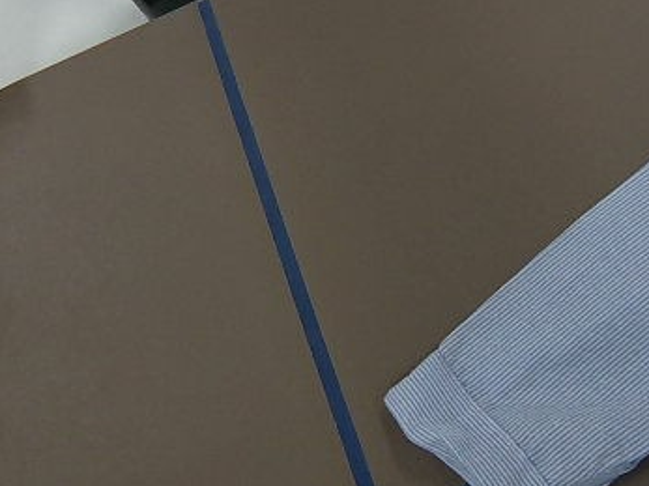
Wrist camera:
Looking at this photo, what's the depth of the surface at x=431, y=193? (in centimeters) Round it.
56cm.

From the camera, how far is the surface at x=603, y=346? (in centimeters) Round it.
49cm.

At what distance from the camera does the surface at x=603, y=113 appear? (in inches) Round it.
21in.

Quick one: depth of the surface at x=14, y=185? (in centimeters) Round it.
65cm.

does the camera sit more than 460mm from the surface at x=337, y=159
Yes.

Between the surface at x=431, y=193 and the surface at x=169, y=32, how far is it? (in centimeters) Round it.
24cm.

